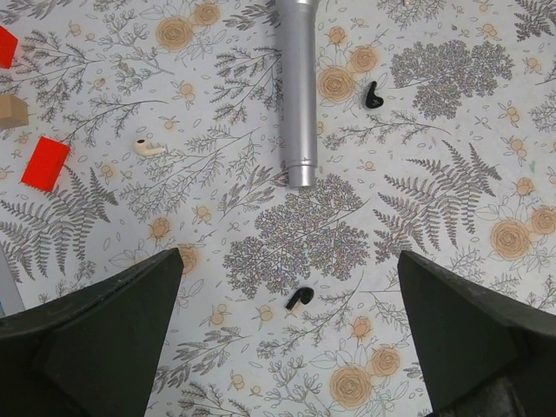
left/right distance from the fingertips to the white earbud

15.0 cm left

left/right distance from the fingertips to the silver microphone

0.9 cm right

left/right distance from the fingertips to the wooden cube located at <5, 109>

28.1 cm left

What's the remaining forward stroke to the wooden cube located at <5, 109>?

23.0 cm

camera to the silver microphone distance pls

35.8 cm

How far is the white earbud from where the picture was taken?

37.2 cm

